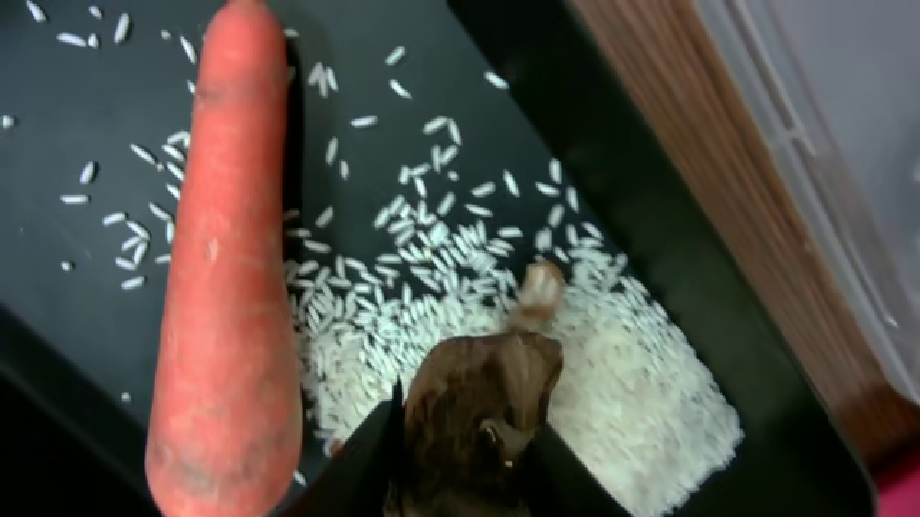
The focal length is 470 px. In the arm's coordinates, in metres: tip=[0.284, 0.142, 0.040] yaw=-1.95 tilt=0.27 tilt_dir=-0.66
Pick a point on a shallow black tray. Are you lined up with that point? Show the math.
Shallow black tray: pixel (631, 187)
Spot straight below the gripper: (455, 425)
Offset right in the image ~ 0.046 m
Offset up in the image ~ 0.047 m
Image right, in the arm's axes = (cos(yaw), sin(yaw)) = (cos(-1.95), sin(-1.95)) = (-0.370, -0.929)
Image up, in the arm's axes = (-sin(yaw), cos(yaw)) = (0.929, -0.370)
Move = offset right * image right + offset up * image up = 0.046 * (-0.370, -0.929) + 0.047 * (0.929, -0.370) = (0.027, -0.060) m
Target = tip + move = (0.284, 0.142) + (0.027, -0.060) = (0.311, 0.082) m
Distance to move = sqrt(0.027**2 + (-0.060)**2) = 0.066 m
Lined up (within 0.02 m)? 0.066 >= 0.02, so no
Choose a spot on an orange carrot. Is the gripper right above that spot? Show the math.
Orange carrot: pixel (223, 273)
Spot straight below the gripper: (455, 425)
Offset right in the image ~ -0.053 m
Offset up in the image ~ 0.027 m
Image right, in the arm's axes = (cos(yaw), sin(yaw)) = (cos(-1.95), sin(-1.95)) = (-0.370, -0.929)
Image up, in the arm's axes = (-sin(yaw), cos(yaw)) = (0.929, -0.370)
Move = offset right * image right + offset up * image up = -0.053 * (-0.370, -0.929) + 0.027 * (0.929, -0.370) = (0.045, 0.039) m
Target = tip + move = (0.284, 0.142) + (0.045, 0.039) = (0.329, 0.181) m
Distance to move = sqrt(0.045**2 + 0.039**2) = 0.060 m
Lined up (within 0.02 m)? 0.060 >= 0.02, so no
